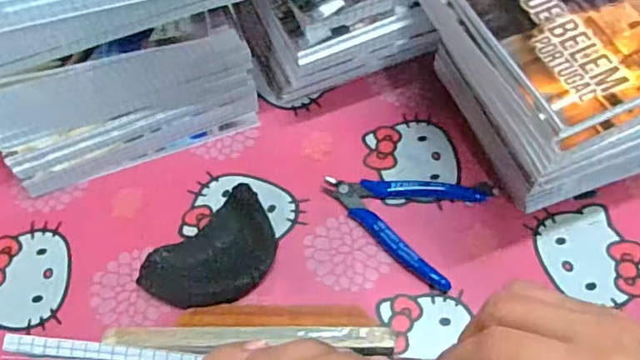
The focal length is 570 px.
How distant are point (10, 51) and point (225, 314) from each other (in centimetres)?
22.9

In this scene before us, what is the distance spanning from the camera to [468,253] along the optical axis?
434 millimetres

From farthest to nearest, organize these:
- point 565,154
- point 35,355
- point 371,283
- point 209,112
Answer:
point 209,112, point 371,283, point 565,154, point 35,355

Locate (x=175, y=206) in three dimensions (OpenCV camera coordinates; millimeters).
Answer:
(-117, 21, 461)

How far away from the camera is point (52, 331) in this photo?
414 mm

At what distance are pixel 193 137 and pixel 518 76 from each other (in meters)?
0.281

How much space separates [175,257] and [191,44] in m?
0.157

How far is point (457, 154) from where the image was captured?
1.550 feet

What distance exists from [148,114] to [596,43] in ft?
1.064

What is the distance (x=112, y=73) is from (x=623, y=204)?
39.9 centimetres

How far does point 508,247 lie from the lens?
1.422 ft

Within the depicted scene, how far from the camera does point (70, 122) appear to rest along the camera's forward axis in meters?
0.435

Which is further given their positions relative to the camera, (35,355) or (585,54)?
(585,54)

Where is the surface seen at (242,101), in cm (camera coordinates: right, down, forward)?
(-6.5, -6.6, 47.8)

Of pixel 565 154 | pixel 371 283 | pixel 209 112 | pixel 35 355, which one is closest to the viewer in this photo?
pixel 35 355

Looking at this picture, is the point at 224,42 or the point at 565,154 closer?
the point at 565,154

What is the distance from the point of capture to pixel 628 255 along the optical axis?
1.386 feet

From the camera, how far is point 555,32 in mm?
316

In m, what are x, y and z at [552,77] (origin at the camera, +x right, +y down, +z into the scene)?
(0.123, -0.055, 0.302)

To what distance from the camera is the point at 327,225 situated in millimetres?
445

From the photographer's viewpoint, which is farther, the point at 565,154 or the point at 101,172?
the point at 101,172

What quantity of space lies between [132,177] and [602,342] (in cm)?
38.4

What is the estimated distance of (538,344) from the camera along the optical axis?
0.209 metres
